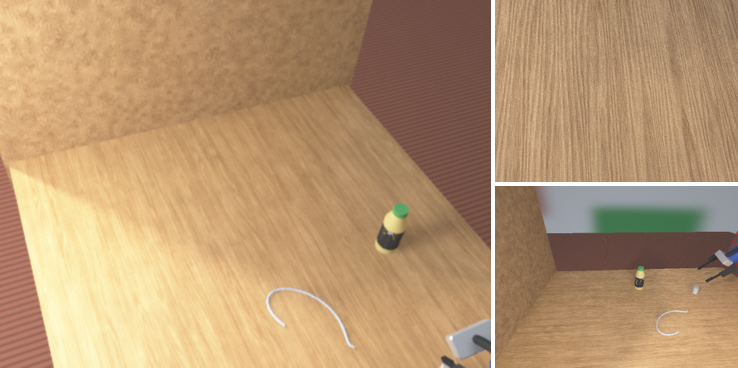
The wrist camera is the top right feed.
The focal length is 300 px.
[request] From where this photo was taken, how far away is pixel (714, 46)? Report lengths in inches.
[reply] about 11.9 in
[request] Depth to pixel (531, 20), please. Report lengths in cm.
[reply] about 25.3 cm
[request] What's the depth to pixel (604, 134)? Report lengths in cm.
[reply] about 22.3 cm
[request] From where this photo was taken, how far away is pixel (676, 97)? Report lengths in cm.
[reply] about 25.9 cm
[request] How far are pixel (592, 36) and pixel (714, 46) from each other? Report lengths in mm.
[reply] about 123 mm
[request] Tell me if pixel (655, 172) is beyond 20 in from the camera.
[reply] no
